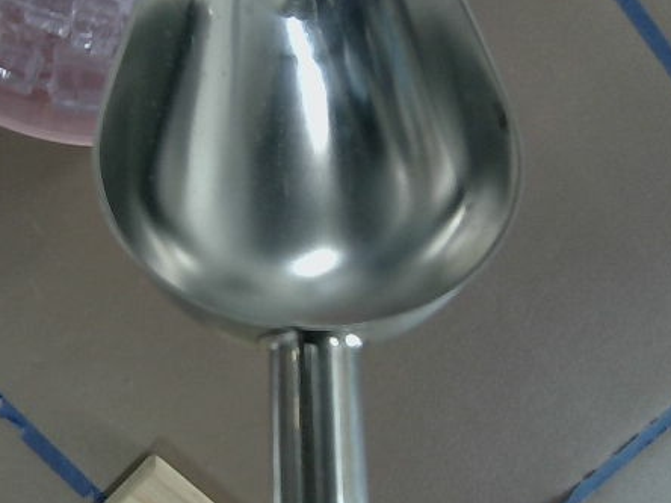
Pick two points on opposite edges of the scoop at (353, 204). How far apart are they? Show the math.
Actual span ~ 7.7 cm
Endpoints: (167, 289), (513, 133)
Apparent span = sqrt((513 - 167)**2 + (289 - 133)**2) = 380 px
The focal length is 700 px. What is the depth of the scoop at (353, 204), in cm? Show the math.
Depth = focal length * actual span / apparent span = 700 * 7.7 / 380 = 14.2 cm
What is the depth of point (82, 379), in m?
0.379
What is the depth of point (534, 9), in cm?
37.1
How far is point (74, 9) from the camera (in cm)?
30.0
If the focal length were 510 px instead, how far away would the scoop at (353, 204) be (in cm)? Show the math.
Depth = focal length * actual span / apparent span = 510 * 7.7 / 380 = 10.3 cm
